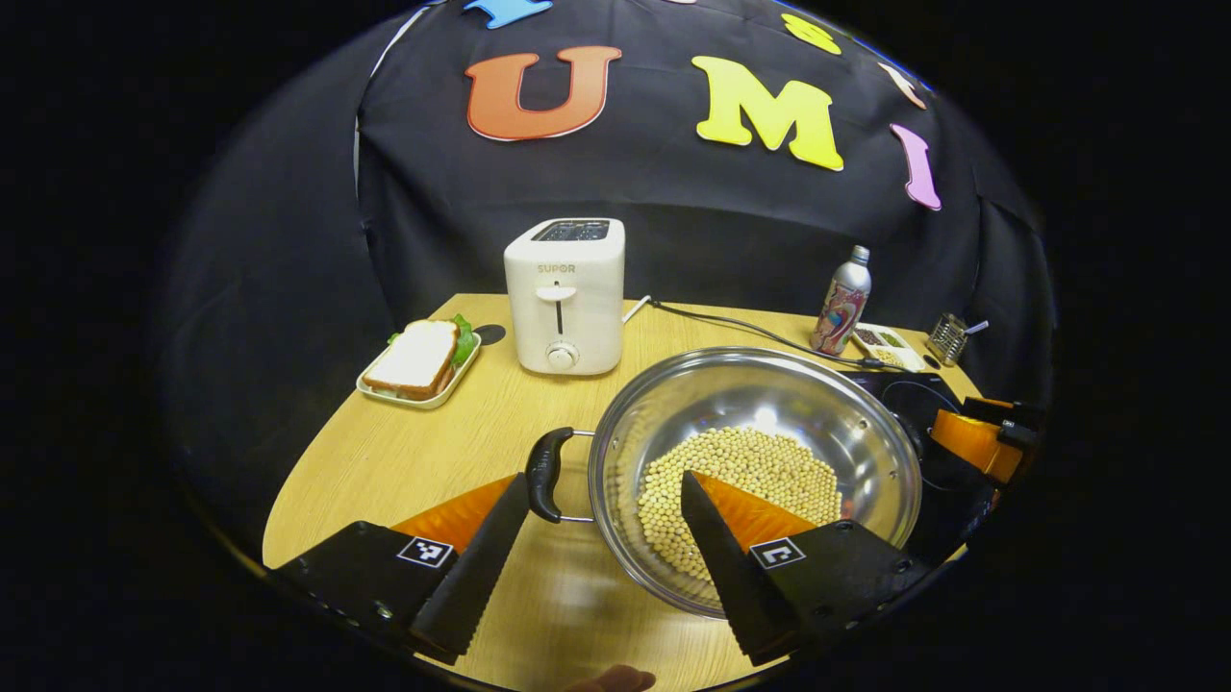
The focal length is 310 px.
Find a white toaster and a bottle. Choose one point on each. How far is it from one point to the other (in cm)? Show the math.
White toaster: at (565, 256), depth ≈ 25.4 cm
Bottle: at (852, 277), depth ≈ 30.9 cm
Offset in the image plane ≈ 36.2 cm
Depth offset = 30.9 - 25.4 = 5.5 cm
Straight-line distance = √(offset in the image plane² + depth offset²) = √(36.2² + 5.5²) = 36.6 cm
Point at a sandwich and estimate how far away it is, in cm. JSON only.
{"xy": [412, 373], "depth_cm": 27.0}
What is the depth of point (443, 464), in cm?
22.2
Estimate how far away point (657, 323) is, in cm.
44.5
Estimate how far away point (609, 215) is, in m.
0.513
